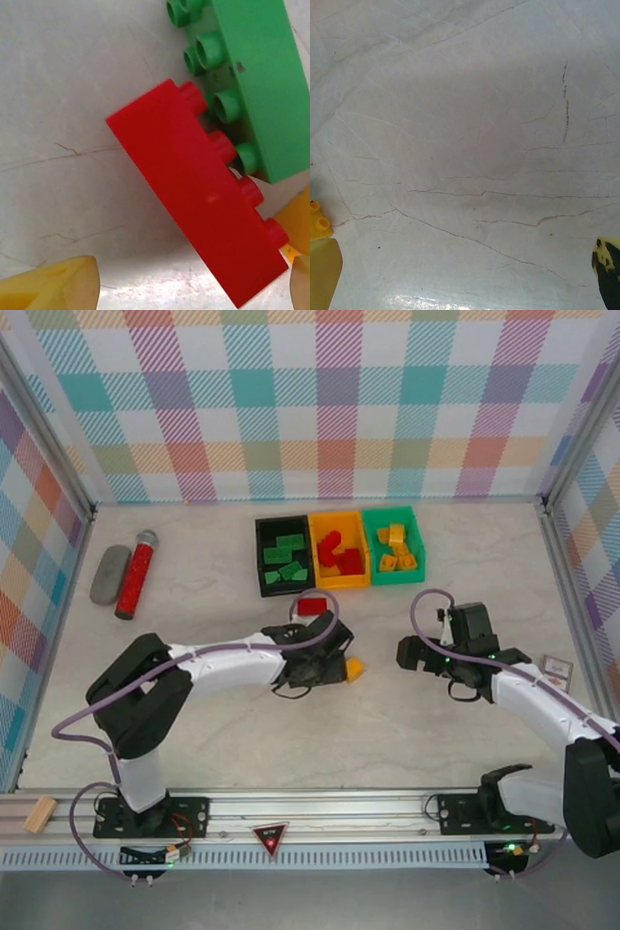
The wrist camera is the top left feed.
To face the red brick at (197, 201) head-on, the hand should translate 0.1cm to the right and 2.5cm up.
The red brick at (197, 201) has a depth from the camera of 8.2cm.
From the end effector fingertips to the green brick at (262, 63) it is 6.2cm.
